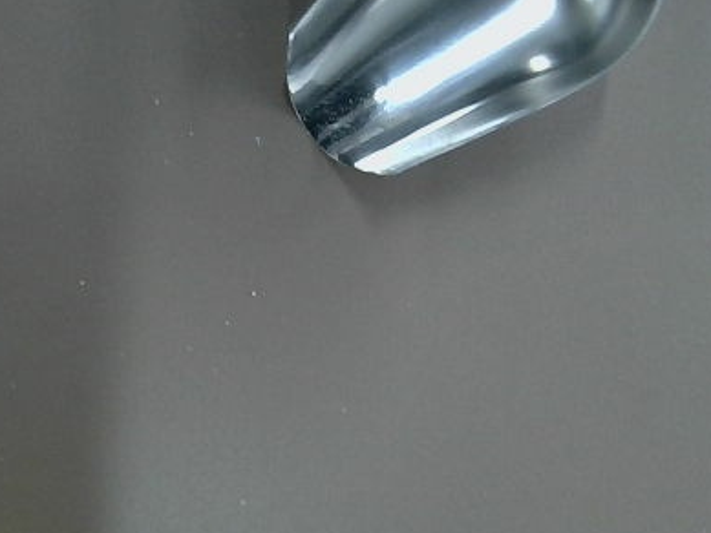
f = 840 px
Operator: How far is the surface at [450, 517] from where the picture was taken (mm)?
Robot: around 358 millimeters
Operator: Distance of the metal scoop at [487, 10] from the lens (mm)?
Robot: around 328 millimeters
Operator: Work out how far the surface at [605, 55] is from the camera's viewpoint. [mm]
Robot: around 331 millimeters
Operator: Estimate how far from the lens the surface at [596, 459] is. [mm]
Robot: around 366 millimeters
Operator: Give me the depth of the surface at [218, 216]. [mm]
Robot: around 342 millimeters
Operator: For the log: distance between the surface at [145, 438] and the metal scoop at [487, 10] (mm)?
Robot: around 216 millimeters
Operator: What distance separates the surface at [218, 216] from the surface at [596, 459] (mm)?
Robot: around 188 millimeters
